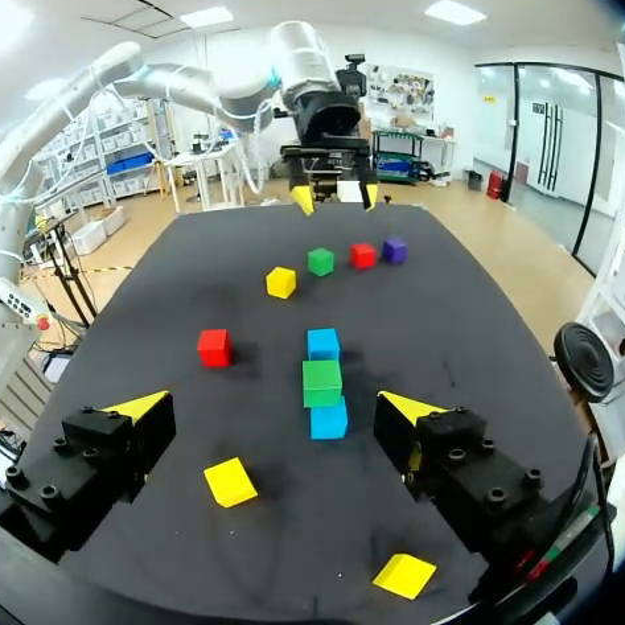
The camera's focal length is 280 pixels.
1. How wide do my fingers need to spread to hold the red cube seen at (x=216, y=346)? Round it.
About 4 cm
2. What would you say the width of the green cube seen at (x=321, y=374) is? Round it.
About 3 cm
3. If you stretched a string from the yellow cube seen at (x=230, y=485) straight to the red cube seen at (x=216, y=346), how long would it be? Round it.
About 15 cm
4. Straight-line distance, the blue cube seen at (x=324, y=348) to the green cube seen at (x=321, y=374)? Round it.
About 6 cm
